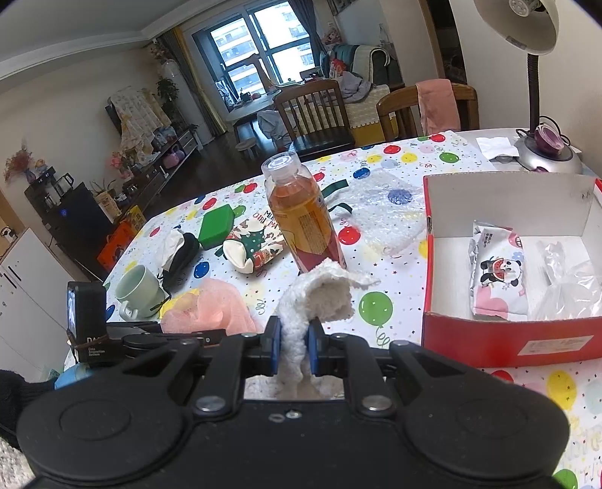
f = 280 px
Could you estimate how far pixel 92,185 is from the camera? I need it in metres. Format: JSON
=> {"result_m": 2.362}
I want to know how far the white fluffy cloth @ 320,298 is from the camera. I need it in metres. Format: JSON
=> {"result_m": 0.145}
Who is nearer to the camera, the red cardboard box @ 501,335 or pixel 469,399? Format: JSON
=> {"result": "pixel 469,399"}
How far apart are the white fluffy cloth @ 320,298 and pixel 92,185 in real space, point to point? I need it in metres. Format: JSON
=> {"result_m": 3.218}
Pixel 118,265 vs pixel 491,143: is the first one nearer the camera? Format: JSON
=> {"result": false}
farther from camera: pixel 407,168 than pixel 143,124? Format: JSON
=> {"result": false}
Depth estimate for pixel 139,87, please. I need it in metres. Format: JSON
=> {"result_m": 3.234}
